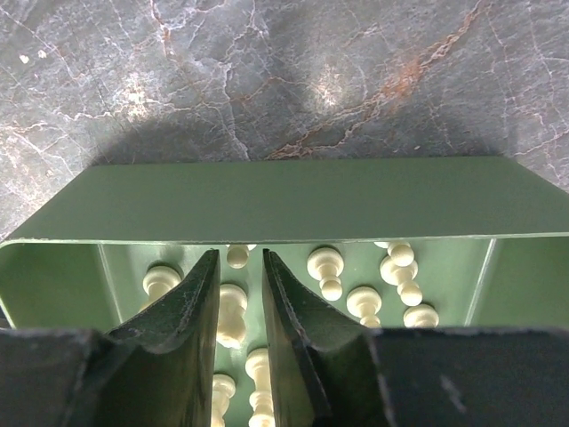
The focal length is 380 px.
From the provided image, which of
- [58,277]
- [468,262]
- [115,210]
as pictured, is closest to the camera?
[115,210]

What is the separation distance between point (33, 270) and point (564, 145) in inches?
7.75

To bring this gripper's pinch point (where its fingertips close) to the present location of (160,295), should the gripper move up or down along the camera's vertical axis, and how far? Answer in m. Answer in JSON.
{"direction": "down", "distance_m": 0.019}

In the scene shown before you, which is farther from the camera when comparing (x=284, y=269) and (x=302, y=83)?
(x=302, y=83)

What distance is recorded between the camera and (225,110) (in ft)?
0.465

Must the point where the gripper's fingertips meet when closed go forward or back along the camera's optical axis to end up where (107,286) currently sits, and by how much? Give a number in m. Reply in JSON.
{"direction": "forward", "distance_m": 0.027}

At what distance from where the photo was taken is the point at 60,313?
136 millimetres

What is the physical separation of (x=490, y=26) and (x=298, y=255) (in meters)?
0.110

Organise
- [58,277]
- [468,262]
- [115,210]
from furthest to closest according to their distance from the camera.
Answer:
1. [468,262]
2. [58,277]
3. [115,210]

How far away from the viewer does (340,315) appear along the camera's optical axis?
0.286 ft

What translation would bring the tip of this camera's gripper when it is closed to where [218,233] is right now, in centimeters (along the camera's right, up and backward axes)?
(0.0, 1.3, 4.9)

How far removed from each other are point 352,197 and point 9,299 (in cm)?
10.9

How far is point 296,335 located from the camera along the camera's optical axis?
0.071 metres

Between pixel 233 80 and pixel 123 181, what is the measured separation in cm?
5.4

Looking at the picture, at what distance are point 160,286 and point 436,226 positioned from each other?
0.391ft

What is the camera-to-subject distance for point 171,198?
118 mm

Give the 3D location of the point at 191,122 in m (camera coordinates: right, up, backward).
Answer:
(-0.036, 0.035, -0.143)

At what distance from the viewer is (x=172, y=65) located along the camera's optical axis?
133 millimetres

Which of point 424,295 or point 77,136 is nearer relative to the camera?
point 77,136

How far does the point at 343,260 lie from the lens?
6.88 inches

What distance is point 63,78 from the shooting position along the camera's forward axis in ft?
0.436

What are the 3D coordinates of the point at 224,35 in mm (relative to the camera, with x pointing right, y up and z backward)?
(-21, 61, -129)

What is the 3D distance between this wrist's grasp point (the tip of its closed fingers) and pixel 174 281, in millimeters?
43

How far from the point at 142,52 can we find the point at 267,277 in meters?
0.089

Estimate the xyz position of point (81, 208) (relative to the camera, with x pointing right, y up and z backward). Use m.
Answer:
(-0.063, 0.002, -0.112)

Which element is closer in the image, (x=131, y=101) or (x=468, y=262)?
(x=131, y=101)

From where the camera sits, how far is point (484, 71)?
0.140 m
